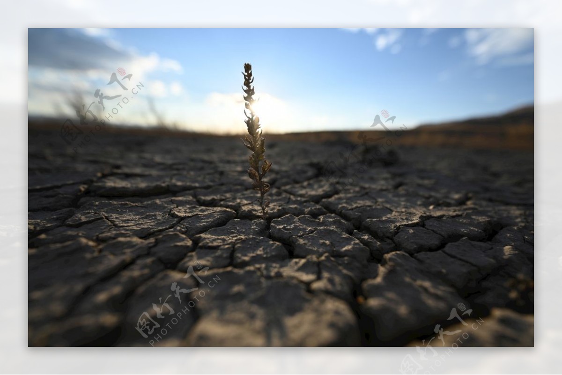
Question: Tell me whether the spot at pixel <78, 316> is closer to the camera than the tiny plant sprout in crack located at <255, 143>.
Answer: yep

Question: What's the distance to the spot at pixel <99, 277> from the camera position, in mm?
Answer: 222 mm

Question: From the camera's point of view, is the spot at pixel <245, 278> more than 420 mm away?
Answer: nope

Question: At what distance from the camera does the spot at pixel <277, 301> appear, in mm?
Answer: 211 mm

